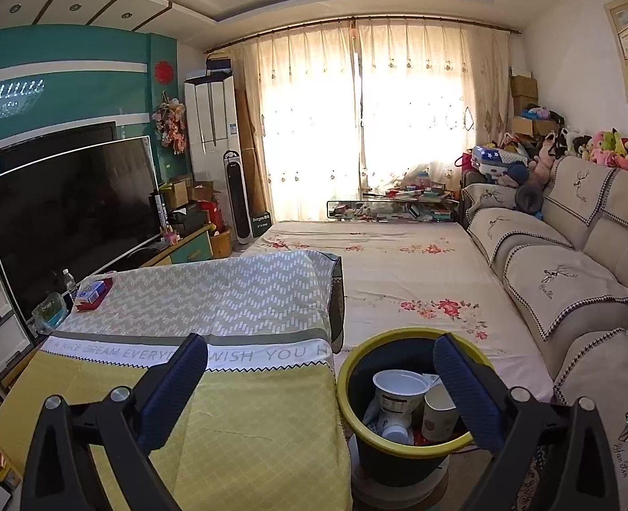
Question: distance camera the bin at <406, 337>
Give it in m.
Answer: Roughly 0.43 metres

Question: distance camera the spot at pixel <381, 261>
Give it in m.
Answer: Roughly 1.76 metres

Question: distance camera the spot at pixel <231, 101>
Give it in m.
Answer: Roughly 2.38 metres

Question: distance camera the spot at pixel <367, 133>
Give it in m.
Answer: Roughly 2.57 metres

